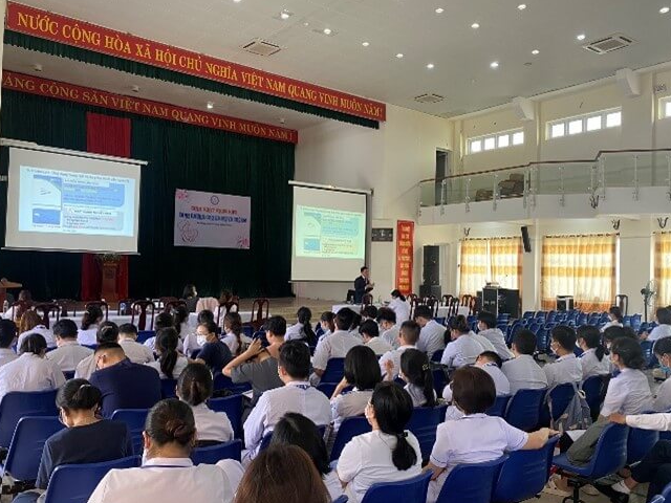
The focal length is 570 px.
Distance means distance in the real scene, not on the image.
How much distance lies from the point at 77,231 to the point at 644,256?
12.6 metres

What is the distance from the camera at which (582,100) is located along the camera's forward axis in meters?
14.7

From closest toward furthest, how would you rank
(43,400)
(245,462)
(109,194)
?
(245,462)
(43,400)
(109,194)

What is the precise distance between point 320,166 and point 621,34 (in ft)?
29.6

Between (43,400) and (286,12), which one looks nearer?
(43,400)

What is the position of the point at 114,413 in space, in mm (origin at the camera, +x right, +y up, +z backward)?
(-1220, -896, -3100)

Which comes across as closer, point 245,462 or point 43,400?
point 245,462

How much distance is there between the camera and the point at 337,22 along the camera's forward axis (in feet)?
35.3

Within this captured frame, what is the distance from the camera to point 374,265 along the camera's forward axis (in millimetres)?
15843

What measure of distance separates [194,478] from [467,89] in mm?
14418

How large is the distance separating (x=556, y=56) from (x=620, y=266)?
17.5ft

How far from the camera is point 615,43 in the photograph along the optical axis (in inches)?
461

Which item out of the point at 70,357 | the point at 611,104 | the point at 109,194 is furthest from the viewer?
the point at 611,104

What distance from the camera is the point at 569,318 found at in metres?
10.9

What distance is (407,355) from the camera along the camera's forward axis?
3583mm

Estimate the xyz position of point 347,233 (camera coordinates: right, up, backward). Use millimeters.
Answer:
(326, 499, -15451)

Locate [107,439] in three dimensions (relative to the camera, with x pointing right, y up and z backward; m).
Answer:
(-1.00, -0.82, -2.45)

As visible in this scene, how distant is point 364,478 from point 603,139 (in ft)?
47.0

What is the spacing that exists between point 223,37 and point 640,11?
7.73 meters

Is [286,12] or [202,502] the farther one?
[286,12]

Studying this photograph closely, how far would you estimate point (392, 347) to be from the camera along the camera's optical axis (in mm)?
6060

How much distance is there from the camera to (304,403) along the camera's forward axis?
310cm

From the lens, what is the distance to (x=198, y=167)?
1597 cm
